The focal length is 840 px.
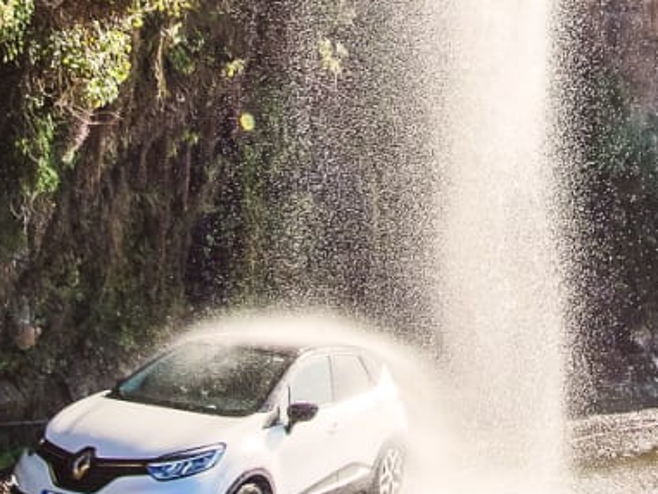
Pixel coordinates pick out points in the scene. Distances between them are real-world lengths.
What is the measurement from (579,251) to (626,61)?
7.78m

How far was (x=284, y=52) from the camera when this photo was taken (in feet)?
46.0

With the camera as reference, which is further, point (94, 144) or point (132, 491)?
point (94, 144)

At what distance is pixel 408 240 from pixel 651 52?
16.4 m

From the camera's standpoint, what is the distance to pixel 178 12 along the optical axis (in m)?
11.5

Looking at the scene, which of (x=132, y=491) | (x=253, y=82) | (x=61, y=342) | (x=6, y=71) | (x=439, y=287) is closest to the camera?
(x=132, y=491)

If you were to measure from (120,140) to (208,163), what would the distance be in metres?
1.73

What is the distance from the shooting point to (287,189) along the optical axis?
14278 millimetres

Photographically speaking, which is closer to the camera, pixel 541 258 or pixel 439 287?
pixel 439 287

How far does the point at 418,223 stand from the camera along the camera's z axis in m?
18.7

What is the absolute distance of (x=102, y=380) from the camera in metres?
11.7

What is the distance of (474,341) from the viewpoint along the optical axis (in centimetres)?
1940

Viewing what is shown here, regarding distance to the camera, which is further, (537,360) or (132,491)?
(537,360)

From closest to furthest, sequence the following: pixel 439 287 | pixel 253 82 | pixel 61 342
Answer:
pixel 61 342
pixel 253 82
pixel 439 287

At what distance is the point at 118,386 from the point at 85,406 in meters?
0.51

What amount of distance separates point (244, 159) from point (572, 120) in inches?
581

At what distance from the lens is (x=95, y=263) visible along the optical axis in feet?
38.4

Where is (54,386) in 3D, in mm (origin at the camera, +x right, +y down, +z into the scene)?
(-3434, 1767, 11395)

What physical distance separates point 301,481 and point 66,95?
532 centimetres

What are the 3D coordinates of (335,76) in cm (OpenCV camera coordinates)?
(17, -315, 1568)

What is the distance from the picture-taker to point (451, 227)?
20.0 m

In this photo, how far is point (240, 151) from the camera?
13438mm

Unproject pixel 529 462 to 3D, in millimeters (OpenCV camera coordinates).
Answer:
(2866, 3067, 11770)
